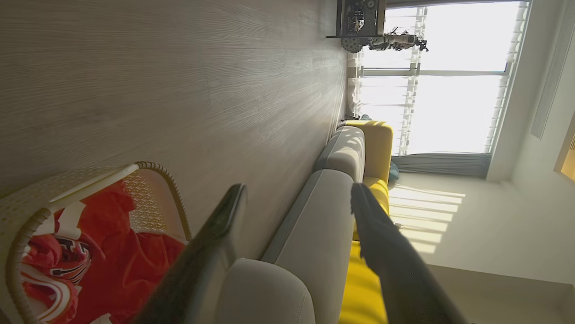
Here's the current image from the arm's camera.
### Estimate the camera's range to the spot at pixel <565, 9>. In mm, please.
2676 millimetres

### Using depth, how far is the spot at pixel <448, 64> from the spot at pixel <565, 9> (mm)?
1383 millimetres

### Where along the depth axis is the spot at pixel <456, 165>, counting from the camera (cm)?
387.0 centimetres

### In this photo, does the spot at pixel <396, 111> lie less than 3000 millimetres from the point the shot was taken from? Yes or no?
No

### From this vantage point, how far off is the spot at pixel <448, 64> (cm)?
346.1 centimetres

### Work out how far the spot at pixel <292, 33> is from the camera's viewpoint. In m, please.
1.395 metres

